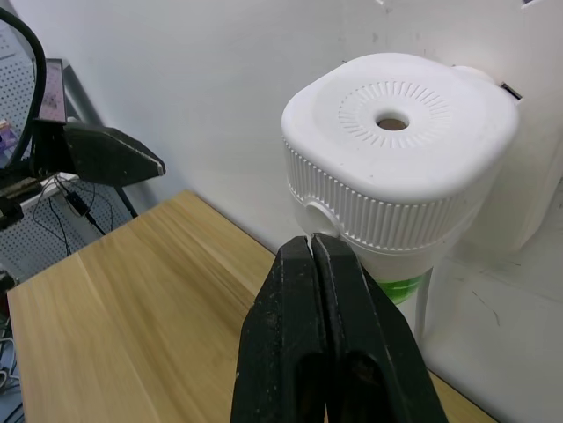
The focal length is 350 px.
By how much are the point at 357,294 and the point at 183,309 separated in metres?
0.359

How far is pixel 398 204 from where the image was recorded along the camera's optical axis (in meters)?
0.079

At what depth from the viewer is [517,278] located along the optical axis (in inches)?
7.33

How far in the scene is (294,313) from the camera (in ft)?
0.208

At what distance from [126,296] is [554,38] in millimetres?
453

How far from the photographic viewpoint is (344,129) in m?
0.093

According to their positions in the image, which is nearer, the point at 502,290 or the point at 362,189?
the point at 362,189

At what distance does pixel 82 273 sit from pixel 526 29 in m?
0.537

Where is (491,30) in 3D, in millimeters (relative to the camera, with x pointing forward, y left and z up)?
(116, -72, 62)

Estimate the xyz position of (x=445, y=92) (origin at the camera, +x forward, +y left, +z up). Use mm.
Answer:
(98, -47, 34)

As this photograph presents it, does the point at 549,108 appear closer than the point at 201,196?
Yes

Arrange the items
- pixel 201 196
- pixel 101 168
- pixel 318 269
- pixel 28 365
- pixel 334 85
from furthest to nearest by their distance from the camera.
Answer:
pixel 201 196
pixel 28 365
pixel 101 168
pixel 334 85
pixel 318 269

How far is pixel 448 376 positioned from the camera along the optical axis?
0.290m

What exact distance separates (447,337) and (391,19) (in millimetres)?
232

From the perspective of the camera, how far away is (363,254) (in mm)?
92

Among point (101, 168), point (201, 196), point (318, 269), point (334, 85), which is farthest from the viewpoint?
point (201, 196)

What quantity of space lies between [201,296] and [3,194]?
0.264 metres

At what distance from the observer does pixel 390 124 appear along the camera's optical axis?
98mm

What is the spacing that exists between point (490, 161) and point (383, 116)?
0.100ft

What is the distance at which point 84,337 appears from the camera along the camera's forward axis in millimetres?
388

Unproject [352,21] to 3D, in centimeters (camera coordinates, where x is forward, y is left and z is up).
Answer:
(17.4, -3.6, 9.7)

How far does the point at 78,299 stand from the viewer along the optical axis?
440 millimetres

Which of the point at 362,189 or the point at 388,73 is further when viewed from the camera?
the point at 388,73
